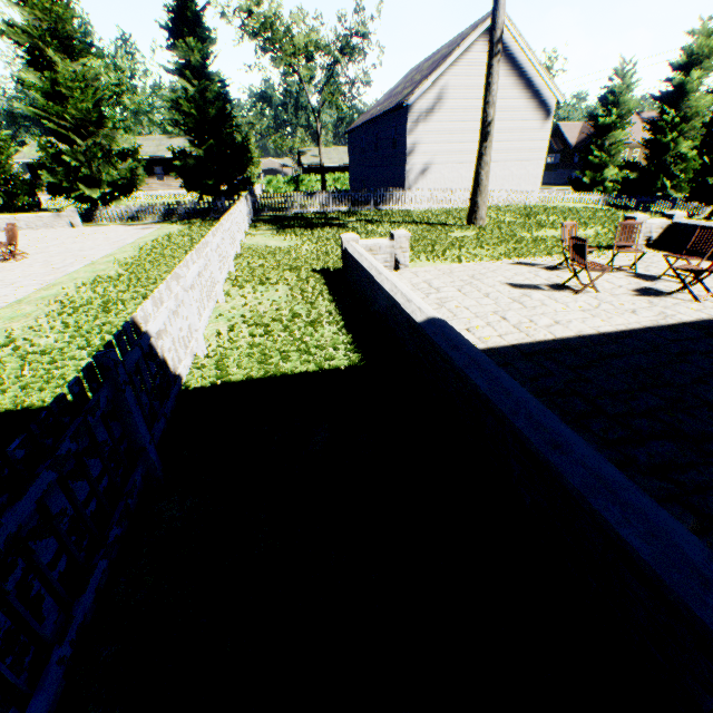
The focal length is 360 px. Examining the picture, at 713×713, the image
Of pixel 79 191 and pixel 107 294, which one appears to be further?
pixel 79 191

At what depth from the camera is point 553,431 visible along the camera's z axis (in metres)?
2.47

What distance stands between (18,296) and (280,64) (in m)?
37.2

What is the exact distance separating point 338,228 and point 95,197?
15686mm

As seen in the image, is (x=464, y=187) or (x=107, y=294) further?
(x=464, y=187)

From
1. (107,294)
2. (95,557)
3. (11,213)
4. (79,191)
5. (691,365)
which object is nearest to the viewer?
(95,557)

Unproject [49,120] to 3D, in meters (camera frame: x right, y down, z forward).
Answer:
(-17.47, -13.41, 20.30)

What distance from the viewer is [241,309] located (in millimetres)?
7543

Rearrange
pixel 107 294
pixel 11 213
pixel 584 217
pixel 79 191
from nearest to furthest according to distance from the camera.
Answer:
pixel 107 294 → pixel 584 217 → pixel 79 191 → pixel 11 213

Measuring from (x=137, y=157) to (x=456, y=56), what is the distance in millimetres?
20605

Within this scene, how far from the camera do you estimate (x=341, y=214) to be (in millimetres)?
22172

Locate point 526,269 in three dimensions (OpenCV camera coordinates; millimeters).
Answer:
(4475, -2304, 9391)

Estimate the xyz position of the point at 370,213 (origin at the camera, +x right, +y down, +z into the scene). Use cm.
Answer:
(84, -868, 2162)

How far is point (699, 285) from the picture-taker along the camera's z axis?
7.73 metres

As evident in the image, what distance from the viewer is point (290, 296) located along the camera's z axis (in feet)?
26.8

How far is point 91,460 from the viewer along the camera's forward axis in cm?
245

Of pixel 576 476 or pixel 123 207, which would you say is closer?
pixel 576 476

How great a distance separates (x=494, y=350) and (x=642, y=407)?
1899mm

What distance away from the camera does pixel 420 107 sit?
2203 cm

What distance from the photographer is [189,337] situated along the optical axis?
206 inches

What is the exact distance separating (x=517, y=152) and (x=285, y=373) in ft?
88.2

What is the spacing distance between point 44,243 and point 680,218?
2402 cm

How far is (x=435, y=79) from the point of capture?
70.6 ft
